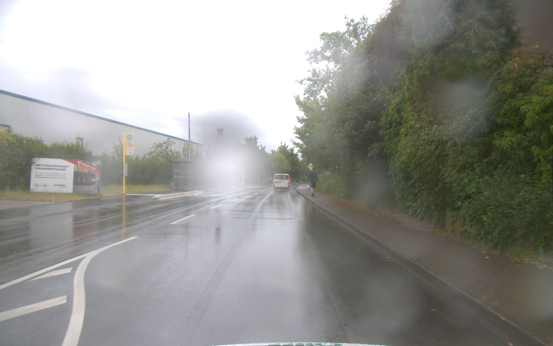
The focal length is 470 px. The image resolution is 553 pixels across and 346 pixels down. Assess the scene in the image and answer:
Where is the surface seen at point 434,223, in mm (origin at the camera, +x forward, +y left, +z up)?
(11071, -3655, -1213)

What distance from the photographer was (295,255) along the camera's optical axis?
8.49 meters

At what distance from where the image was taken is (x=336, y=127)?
17.7m

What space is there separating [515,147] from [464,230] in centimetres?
206

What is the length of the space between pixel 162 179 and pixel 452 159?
36368 mm

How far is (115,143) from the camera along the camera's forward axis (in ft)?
138

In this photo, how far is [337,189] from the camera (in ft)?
100

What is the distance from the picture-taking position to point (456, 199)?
32.0ft

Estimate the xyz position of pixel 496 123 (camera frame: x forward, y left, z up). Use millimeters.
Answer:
(9671, -4493, 921)

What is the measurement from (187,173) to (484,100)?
4074 cm

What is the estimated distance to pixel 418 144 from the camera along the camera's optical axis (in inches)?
407

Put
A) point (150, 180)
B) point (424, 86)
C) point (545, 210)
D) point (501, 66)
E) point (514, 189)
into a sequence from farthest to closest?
1. point (150, 180)
2. point (424, 86)
3. point (501, 66)
4. point (514, 189)
5. point (545, 210)

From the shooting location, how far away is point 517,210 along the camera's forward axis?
24.5 feet

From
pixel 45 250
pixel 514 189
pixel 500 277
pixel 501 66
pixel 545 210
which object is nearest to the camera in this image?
pixel 500 277

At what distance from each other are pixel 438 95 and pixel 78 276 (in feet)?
27.6

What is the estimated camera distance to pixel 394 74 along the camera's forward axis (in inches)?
625

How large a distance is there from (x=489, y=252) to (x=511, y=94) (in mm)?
3086

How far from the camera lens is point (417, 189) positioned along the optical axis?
38.8 feet

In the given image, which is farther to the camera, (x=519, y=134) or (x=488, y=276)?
(x=519, y=134)

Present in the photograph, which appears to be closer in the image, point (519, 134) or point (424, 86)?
point (519, 134)

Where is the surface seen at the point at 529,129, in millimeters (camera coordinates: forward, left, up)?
(8743, -4676, 738)

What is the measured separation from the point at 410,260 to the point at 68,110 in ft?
109

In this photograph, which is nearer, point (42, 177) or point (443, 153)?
point (443, 153)
